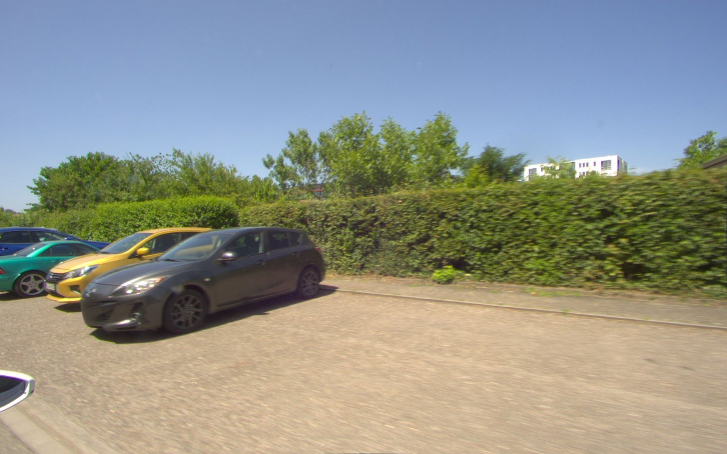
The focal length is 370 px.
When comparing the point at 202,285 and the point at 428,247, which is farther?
the point at 428,247

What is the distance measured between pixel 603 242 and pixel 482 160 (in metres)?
3.48

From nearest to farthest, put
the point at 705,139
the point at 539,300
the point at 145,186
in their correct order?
the point at 539,300
the point at 145,186
the point at 705,139

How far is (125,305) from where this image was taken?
482cm

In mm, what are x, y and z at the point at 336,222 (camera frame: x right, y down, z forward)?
(-752, -309, 10307)

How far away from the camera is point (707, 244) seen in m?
6.11

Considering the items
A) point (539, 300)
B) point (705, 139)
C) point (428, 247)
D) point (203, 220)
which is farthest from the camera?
point (705, 139)

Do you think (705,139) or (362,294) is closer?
(362,294)

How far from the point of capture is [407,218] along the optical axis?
9.03 meters

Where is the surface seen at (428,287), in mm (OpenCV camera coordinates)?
(1398, 1131, 8119)

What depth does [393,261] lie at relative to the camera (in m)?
9.37

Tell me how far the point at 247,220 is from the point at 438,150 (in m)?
6.71

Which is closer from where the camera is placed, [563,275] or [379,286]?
[563,275]

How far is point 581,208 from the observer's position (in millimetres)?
7512

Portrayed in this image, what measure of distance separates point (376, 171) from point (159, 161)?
31.0 metres

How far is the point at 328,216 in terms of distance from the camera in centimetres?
1066

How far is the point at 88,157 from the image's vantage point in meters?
41.1

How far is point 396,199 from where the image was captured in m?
9.60

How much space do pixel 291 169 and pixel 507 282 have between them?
8.01 meters

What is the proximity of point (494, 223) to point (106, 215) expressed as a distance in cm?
1716

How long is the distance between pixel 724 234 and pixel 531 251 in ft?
9.46

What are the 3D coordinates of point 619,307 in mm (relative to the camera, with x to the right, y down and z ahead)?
(4124, 1143, 6000)

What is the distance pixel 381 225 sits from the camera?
427 inches
